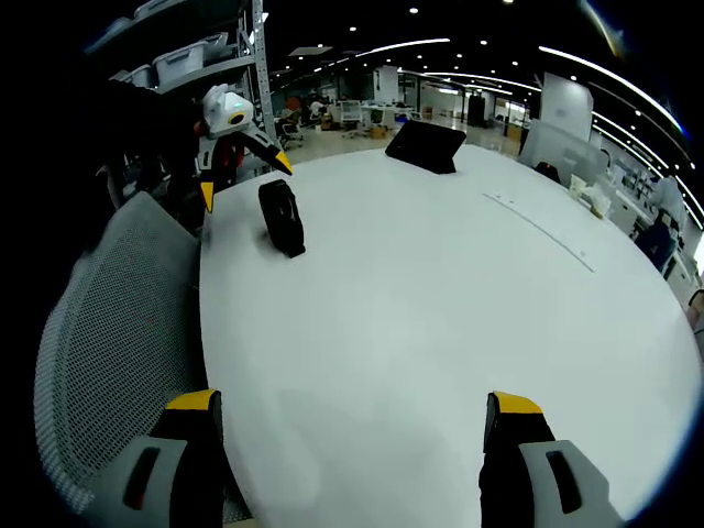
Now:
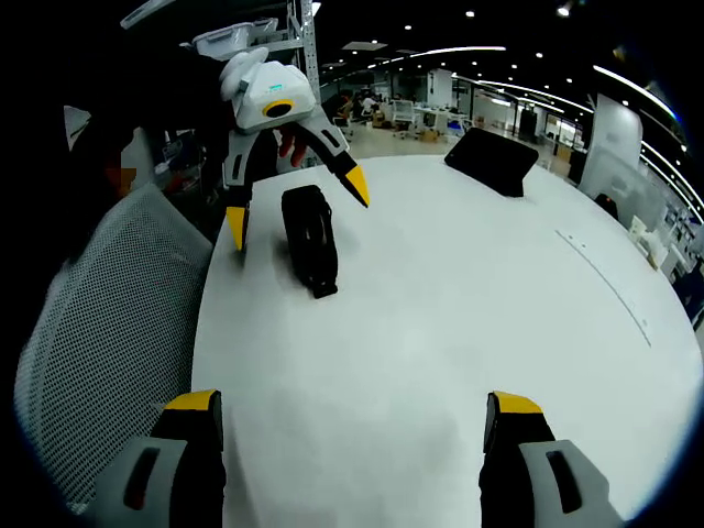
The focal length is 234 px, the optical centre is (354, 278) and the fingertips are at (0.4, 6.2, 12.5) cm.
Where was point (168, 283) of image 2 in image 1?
[167, 276]
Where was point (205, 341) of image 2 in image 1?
[207, 326]
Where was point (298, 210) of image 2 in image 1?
[273, 196]
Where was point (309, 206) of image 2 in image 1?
[280, 192]
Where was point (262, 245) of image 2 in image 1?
[242, 233]
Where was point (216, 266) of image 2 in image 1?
[206, 252]
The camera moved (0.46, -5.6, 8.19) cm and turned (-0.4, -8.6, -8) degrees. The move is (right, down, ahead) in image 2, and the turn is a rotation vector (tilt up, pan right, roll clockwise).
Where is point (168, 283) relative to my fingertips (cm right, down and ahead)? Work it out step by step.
Same point in image 1: (167, 276)
Lens distortion: large, but it mostly cancels out here
Without the rotation = (167, 276) rotated by (0.4, 8.6, 8) degrees = (221, 253)
Disparity in x = 221 - 168 = 53 px
Pixels from centre = 221 - 354 = -133 px
Depth = (focal length * move right - pixels from centre * move ahead) / disparity = (234 * 0.46 - (-133) * 8.19) / 53 = (107.64 - (-1089.27)) / 53 = 1196.91 / 53 = 22.6 cm
Right of the camera: about -23.3 cm
Down from the camera: about 0.6 cm
Offset = (right, down, depth) - fingertips = (-23.3, 0.6, 22.6) - (0.4, 6.2, 12.5) = (-23.7, -5.6, 10.1) cm
Would closing now pinch that exact spot? no
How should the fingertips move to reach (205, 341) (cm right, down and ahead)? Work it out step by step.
Same point in image 1: (207, 326)
Lens distortion: too large to triangulate
Depth: about 19.9 cm
Right of the camera: about -15.3 cm
Down from the camera: about 6.5 cm
Offset = (right, down, depth) - fingertips = (-15.3, 6.5, 19.9) - (0.4, 6.2, 12.5) = (-15.7, 0.3, 7.4) cm
Would closing now pinch that exact spot? no
